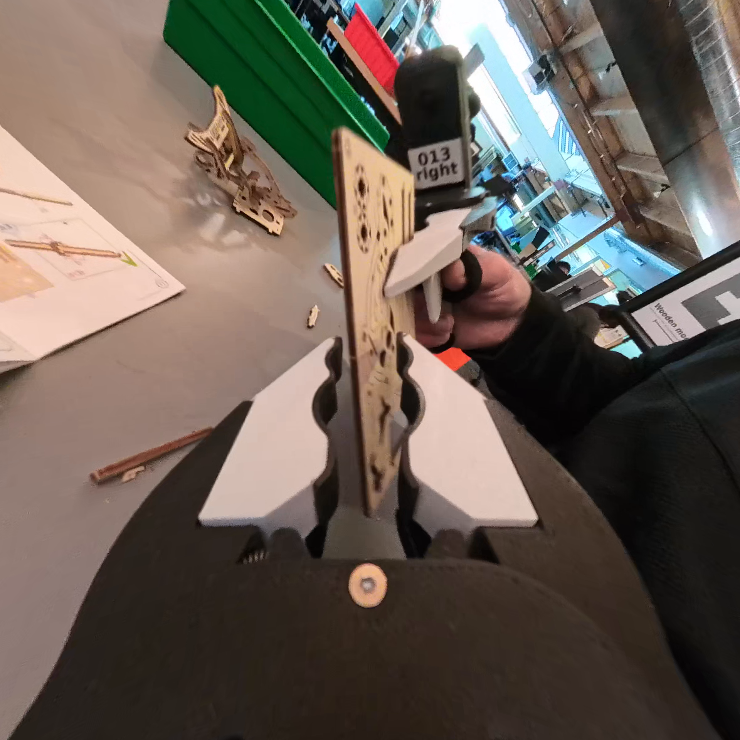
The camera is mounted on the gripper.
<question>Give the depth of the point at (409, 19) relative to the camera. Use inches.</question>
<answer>About 180.3 inches.</answer>
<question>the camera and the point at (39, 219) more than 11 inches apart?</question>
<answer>No.</answer>
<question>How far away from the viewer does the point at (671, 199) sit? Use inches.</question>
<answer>About 189.1 inches.</answer>
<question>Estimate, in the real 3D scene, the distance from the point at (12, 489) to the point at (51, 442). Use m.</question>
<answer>About 0.019 metres.</answer>
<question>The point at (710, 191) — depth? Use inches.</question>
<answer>About 132.2 inches.</answer>
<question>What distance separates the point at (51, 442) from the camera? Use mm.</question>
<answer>About 123 millimetres.</answer>
